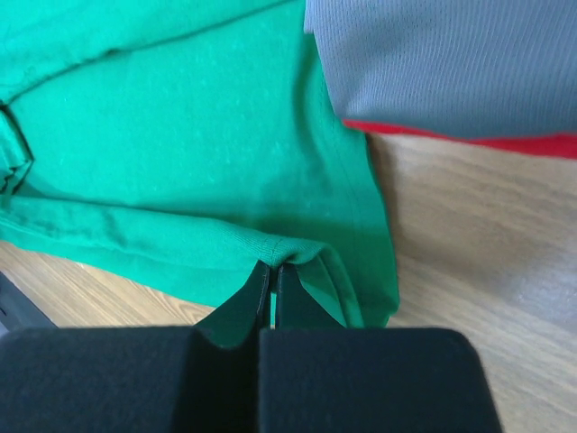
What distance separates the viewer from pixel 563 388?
14.8cm

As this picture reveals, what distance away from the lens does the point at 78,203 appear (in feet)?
1.036

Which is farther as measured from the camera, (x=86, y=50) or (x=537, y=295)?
(x=86, y=50)

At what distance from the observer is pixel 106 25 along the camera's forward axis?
0.696 feet

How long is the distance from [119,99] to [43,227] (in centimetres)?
18.3

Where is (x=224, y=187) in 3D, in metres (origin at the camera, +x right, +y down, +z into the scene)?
(-0.040, -0.019, 0.217)

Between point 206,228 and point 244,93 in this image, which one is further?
point 206,228

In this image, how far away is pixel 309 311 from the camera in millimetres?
89

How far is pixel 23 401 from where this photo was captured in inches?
1.21

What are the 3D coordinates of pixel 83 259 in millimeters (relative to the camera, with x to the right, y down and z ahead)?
(-202, 40, 341)

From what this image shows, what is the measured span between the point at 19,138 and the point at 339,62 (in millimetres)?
370

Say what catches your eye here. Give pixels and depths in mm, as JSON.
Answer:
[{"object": "grey shirt", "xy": [451, 63], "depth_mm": 90}, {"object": "green shirt", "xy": [181, 135], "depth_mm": 224}]

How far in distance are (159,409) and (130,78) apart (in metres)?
0.248

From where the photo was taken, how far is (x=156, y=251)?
26.3 centimetres

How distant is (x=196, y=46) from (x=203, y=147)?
0.185 feet

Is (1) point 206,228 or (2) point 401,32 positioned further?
(1) point 206,228

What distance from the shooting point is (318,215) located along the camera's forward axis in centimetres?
18.6

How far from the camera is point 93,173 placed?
0.296 metres
